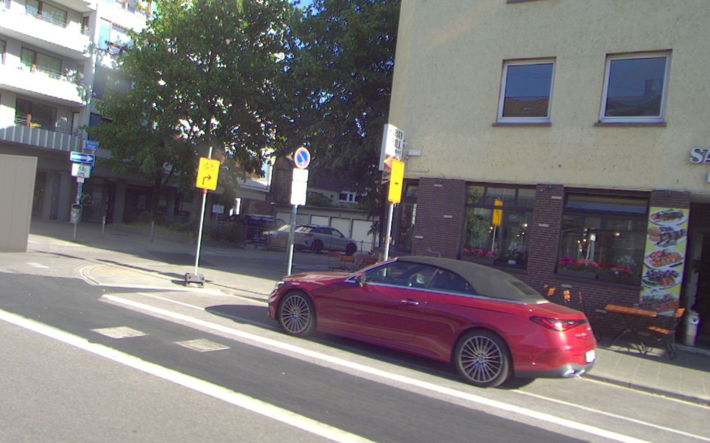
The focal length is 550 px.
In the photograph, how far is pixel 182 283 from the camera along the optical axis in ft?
41.2

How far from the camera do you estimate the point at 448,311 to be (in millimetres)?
6877

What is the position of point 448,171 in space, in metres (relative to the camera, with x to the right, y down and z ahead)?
(2.21, -1.13, 13.23)

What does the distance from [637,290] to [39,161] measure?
106 feet

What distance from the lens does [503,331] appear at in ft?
21.3

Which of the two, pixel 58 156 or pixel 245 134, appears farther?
pixel 58 156

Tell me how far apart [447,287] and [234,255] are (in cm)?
1750

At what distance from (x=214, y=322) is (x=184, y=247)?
646 inches

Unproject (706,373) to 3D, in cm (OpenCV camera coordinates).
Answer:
(569, 238, 895)

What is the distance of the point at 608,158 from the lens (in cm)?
1139

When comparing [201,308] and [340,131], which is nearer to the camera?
[201,308]

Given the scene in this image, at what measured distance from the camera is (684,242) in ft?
34.8

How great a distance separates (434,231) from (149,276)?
6813 mm

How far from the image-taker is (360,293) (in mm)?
7614

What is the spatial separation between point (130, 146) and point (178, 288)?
1996 cm

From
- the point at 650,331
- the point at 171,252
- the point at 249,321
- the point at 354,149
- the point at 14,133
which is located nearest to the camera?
the point at 249,321

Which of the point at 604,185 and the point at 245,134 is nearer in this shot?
the point at 604,185

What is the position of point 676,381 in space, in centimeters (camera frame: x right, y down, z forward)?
(482, 232, 830)

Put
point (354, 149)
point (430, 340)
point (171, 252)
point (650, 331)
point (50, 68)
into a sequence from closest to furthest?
point (430, 340) → point (650, 331) → point (354, 149) → point (171, 252) → point (50, 68)

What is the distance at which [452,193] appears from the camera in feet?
42.9

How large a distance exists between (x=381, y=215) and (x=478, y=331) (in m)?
13.3

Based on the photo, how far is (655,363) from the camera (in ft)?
30.4

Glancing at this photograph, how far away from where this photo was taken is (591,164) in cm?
1155
